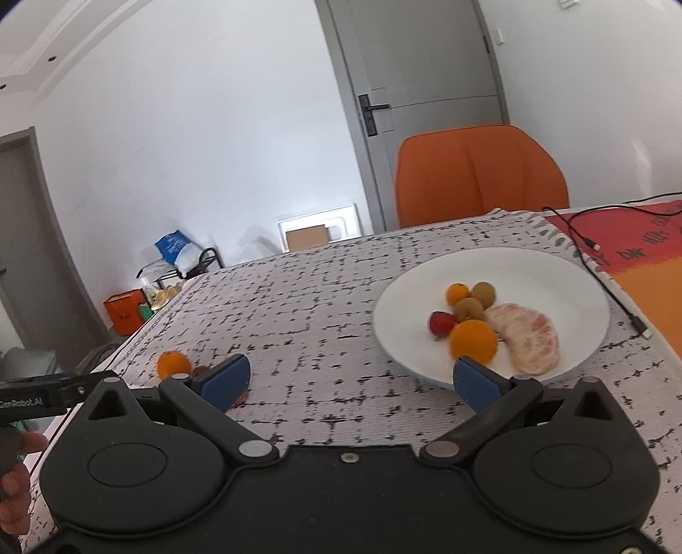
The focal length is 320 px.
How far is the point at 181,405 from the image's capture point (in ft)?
0.225

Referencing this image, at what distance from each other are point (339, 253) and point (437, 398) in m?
0.351

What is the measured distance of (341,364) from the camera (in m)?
0.282

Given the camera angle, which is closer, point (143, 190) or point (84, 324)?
point (143, 190)

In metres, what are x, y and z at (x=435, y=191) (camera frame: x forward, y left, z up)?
(0.739, -0.210, 0.220)

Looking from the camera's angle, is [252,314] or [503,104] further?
[503,104]

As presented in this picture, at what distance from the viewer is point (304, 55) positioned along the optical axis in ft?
4.608

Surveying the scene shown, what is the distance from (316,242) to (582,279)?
1664 millimetres

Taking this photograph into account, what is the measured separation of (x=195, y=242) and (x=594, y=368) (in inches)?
86.13

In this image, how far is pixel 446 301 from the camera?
311 millimetres

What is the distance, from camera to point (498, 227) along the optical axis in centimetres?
45.6

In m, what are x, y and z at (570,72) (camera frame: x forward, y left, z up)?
(0.743, -0.789, 0.749)

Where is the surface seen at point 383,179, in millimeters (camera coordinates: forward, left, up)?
(1691, -187, 561)

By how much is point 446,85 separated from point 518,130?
37.15 inches

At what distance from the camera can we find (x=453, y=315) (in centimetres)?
26.8

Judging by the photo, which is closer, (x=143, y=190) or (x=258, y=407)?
(x=258, y=407)

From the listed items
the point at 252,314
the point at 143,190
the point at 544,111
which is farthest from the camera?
the point at 143,190

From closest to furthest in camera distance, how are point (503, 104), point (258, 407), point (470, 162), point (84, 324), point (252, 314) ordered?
1. point (258, 407)
2. point (252, 314)
3. point (470, 162)
4. point (503, 104)
5. point (84, 324)

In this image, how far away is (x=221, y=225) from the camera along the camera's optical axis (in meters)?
1.898

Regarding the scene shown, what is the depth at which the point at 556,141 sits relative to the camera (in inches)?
40.76

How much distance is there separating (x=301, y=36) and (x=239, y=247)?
53.20 inches

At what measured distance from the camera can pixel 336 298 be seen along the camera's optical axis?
38.8 cm

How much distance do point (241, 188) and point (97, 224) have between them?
137.8 cm
